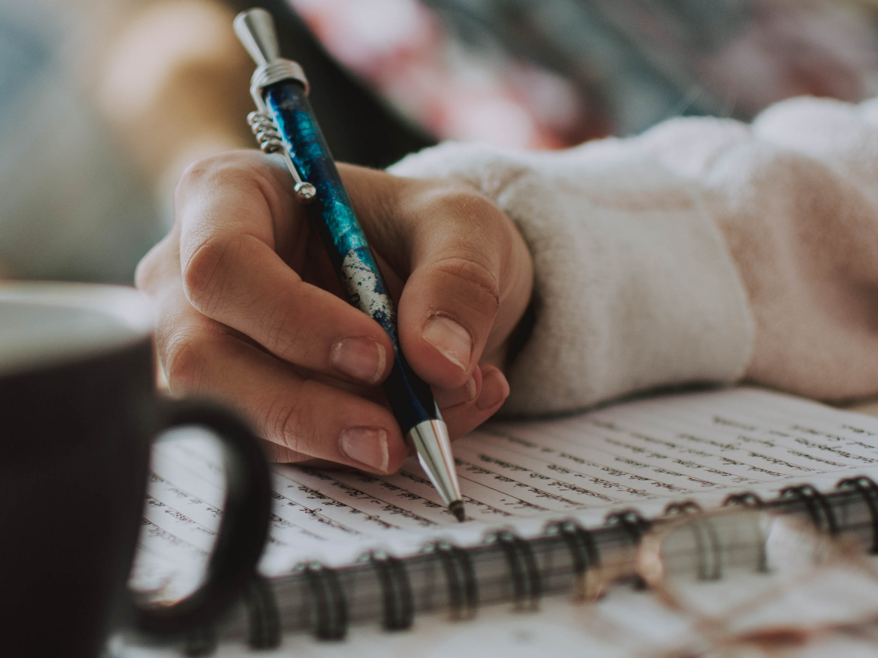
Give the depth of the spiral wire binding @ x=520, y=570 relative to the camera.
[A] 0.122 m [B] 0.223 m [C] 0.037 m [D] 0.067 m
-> [B] 0.223 m
